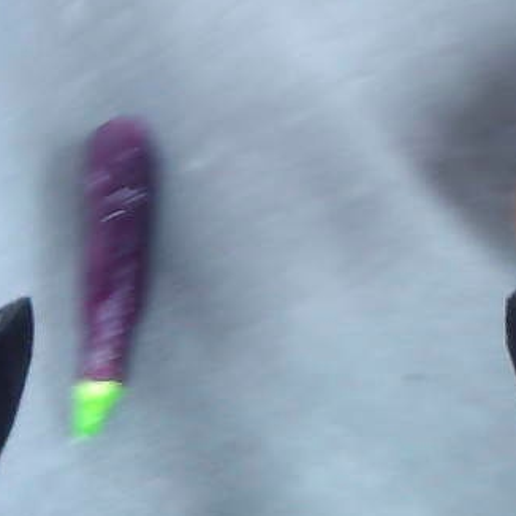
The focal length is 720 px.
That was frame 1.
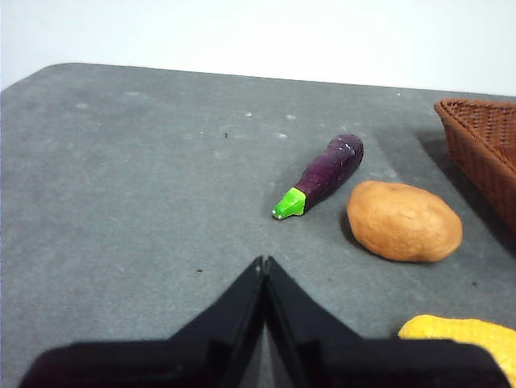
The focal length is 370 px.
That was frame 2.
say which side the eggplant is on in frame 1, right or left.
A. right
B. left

B

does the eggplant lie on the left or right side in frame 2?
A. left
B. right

B

